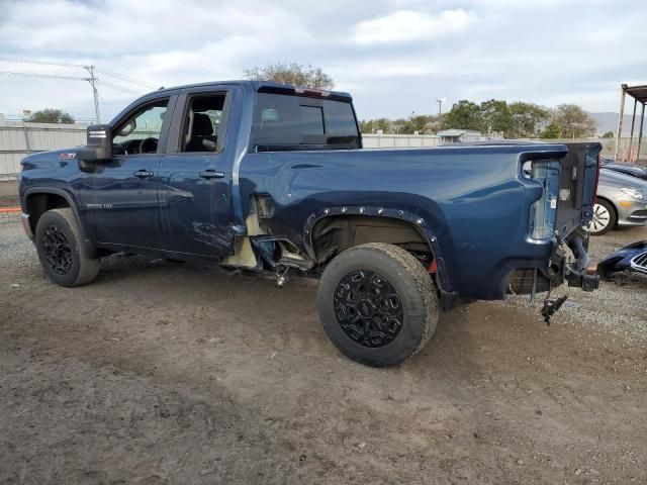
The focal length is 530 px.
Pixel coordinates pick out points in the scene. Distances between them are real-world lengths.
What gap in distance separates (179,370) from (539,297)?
3337 millimetres

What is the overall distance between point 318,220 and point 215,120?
5.04 ft

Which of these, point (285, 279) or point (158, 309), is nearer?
point (285, 279)

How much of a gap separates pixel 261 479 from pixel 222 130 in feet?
8.78

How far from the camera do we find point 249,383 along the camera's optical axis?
3.38 metres

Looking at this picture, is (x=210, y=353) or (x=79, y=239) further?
(x=79, y=239)

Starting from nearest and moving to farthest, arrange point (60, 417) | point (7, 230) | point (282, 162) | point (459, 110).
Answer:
1. point (60, 417)
2. point (282, 162)
3. point (7, 230)
4. point (459, 110)

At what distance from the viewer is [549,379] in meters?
3.41

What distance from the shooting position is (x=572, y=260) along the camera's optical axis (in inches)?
147

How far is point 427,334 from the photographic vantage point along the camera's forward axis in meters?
3.30

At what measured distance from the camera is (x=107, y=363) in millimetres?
3707

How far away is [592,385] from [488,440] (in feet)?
3.36

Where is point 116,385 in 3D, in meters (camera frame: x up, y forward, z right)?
(-0.91, 3.36, -1.31)

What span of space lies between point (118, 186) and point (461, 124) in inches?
1784

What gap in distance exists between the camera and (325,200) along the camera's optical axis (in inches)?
140

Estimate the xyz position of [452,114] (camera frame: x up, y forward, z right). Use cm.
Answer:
(1162, 4803, 1172)

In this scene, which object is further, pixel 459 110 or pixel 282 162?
pixel 459 110

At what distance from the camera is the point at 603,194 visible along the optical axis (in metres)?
8.57

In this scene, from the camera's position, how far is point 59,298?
520 centimetres

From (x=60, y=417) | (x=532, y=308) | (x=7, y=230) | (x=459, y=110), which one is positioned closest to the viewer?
(x=60, y=417)

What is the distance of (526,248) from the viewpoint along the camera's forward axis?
2.97 metres

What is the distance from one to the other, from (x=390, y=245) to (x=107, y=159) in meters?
2.80

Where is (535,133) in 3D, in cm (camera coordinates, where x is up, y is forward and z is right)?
(1018, 4950, 1984)
